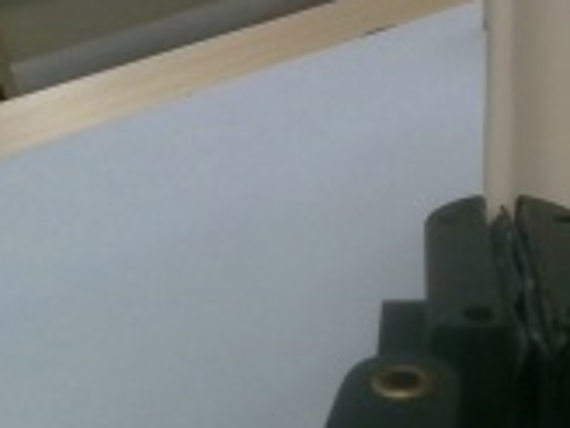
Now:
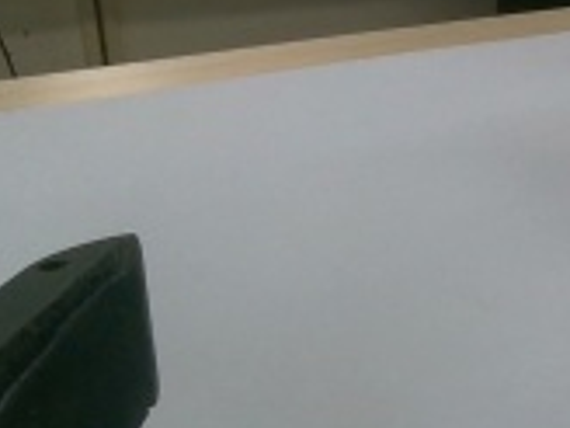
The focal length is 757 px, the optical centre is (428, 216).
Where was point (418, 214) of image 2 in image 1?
[225, 336]
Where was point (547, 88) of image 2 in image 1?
[402, 106]
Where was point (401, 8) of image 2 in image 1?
out of view
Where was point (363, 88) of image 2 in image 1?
[179, 142]
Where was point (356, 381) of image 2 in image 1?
out of view
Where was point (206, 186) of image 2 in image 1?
out of view
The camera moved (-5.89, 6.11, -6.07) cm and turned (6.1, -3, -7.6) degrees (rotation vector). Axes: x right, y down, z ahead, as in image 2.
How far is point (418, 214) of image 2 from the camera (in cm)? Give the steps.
Same point in image 1: (225, 336)
Lens distortion: small
With the camera's turn undone = (225, 336) rotated by (-6.1, 3, 7.6) degrees = (244, 392)
Parallax in y = 392 - 214 = 178 px
Pixels from centre = 392 - 216 = 176 px
Depth = (focal length * move down - pixels from centre * move ahead) / parallax = (757 * 6.11 - 176 * (-6.07)) / 178 = (4625.27 - (-1068.32)) / 178 = 5693.59 / 178 = 32.0 cm
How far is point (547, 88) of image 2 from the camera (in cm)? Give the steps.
Same point in image 1: (402, 106)
Lens distortion: small
With the camera's turn undone = (402, 106) rotated by (-6.1, 3, 7.6) degrees = (451, 187)
Parallax in y = 187 - 88 = 99 px
Pixels from centre = 187 - 216 = -29 px
Depth = (focal length * move down - pixels from centre * move ahead) / parallax = (757 * 6.11 - (-29) * (-6.07)) / 99 = (4625.27 - 176.03) / 99 = 4449.24 / 99 = 44.9 cm
